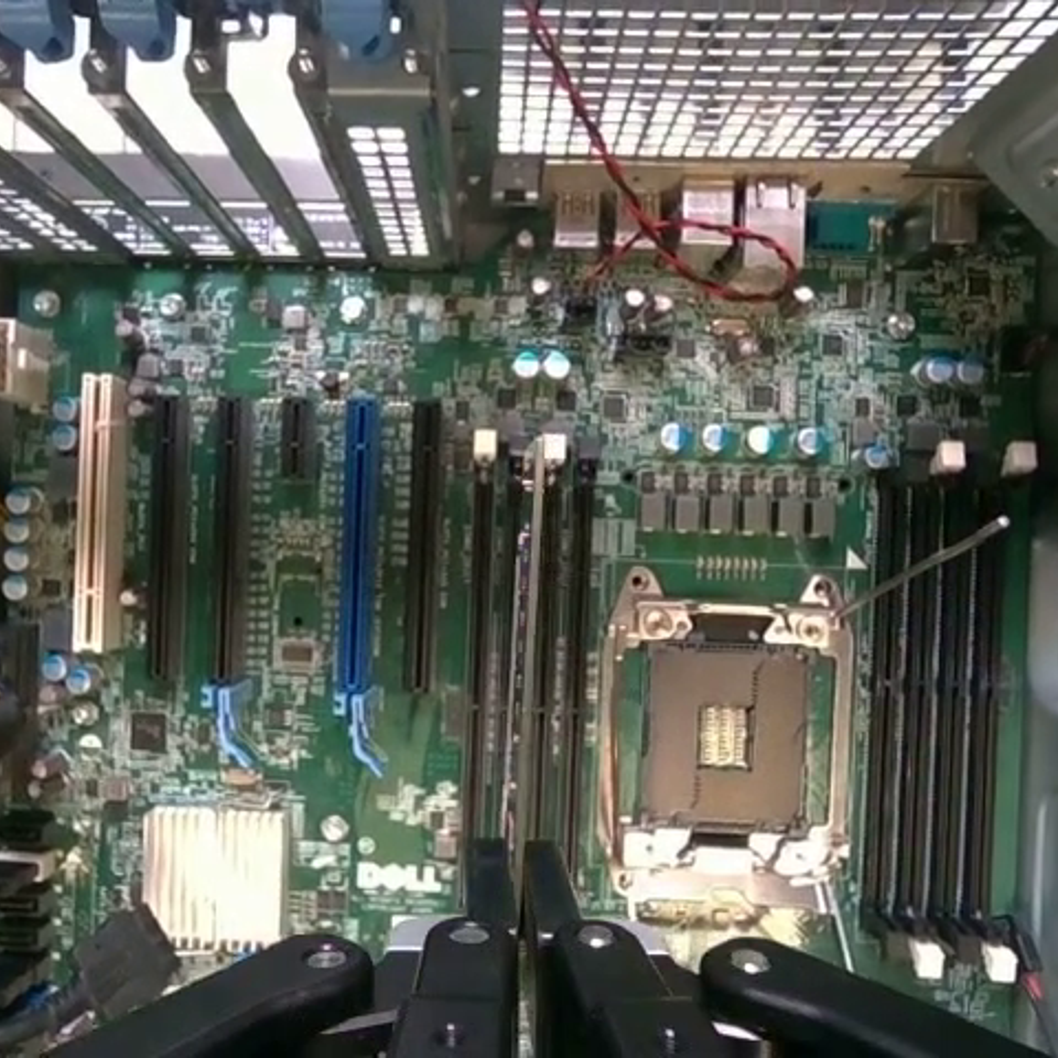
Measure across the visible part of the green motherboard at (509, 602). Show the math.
Actual size ~ 31.5 cm
Opposite edges: (19, 584), (1019, 621)
Apparent size = sqrt((1019 - 19)**2 + (621 - 584)**2) = 1001 px
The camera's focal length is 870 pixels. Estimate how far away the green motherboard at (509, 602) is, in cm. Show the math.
Distance from the camera = focal length * actual size / apparent size = 870 * 31.5 / 1001 = 27.4 cm
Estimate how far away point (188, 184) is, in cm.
21.6
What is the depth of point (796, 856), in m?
0.266
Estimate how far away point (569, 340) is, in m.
0.273
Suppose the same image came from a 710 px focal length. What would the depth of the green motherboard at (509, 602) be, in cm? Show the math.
Distance from the camera = focal length * actual size / apparent size = 710 * 31.5 / 1001 = 22.3 cm
